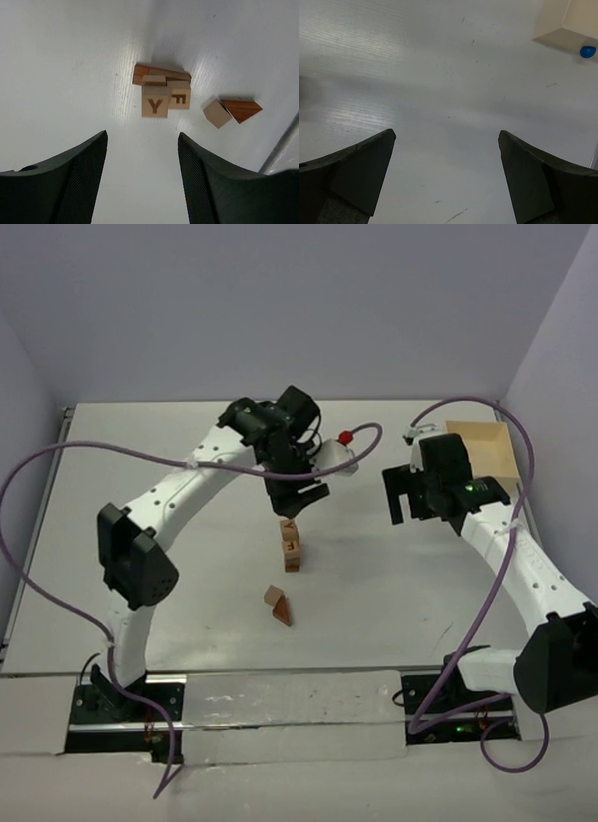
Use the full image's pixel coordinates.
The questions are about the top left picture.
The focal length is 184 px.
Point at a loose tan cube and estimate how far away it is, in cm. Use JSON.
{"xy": [216, 113], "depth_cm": 29.3}
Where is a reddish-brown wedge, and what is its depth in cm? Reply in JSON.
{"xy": [240, 109], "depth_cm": 28.7}
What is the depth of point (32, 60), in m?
0.299
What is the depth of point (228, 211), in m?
0.060
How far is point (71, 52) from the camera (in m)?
0.289
